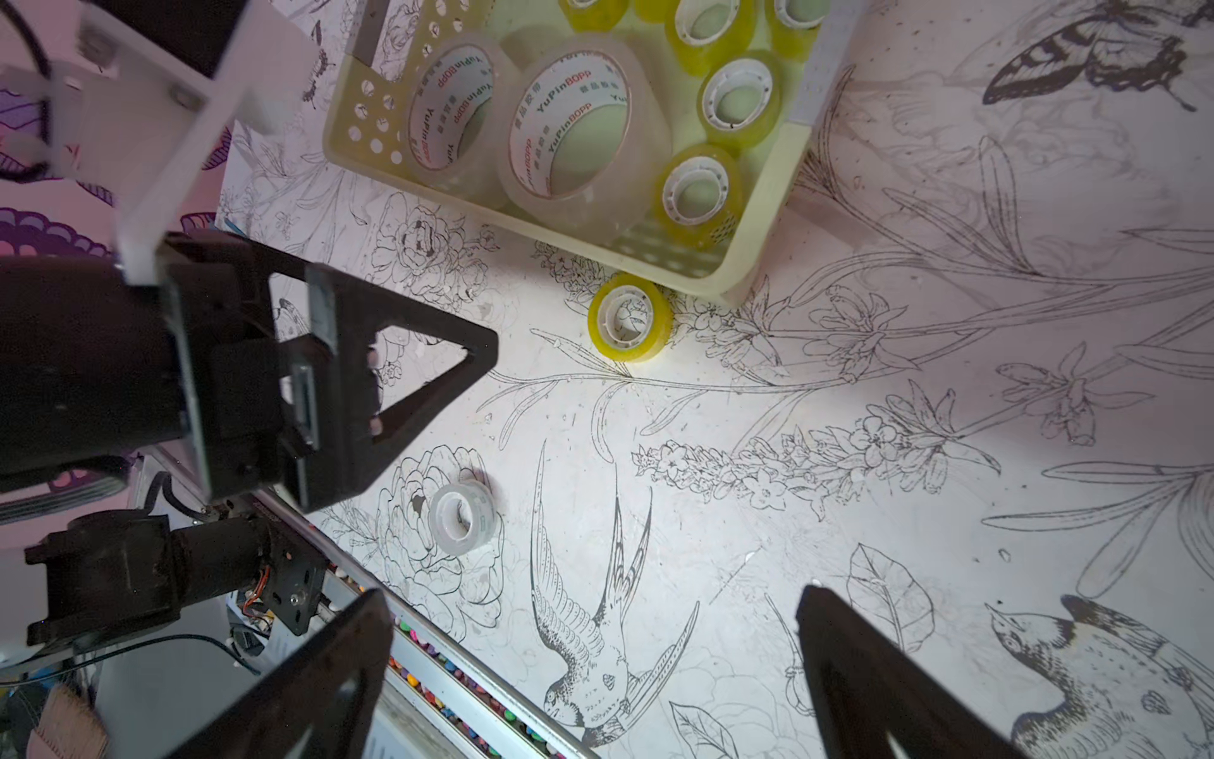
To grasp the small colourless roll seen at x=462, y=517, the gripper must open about 5.1 cm.
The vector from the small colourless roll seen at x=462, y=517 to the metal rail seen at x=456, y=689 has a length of 11.6 cm.
